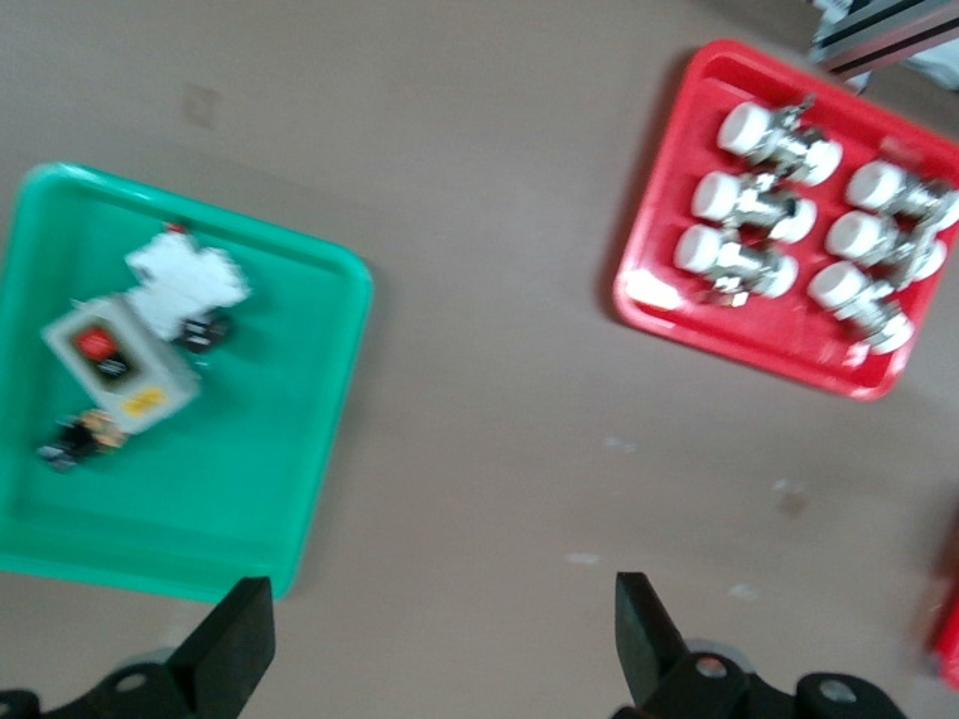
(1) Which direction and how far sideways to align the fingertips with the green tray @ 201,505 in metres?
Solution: Lining my fingers up with the green tray @ 201,505 takes a sideways move of 0.243 meters to the left.
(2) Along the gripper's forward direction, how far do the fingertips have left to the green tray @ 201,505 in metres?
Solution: For the fingertips to be even with the green tray @ 201,505, the arm must advance 0.345 meters.
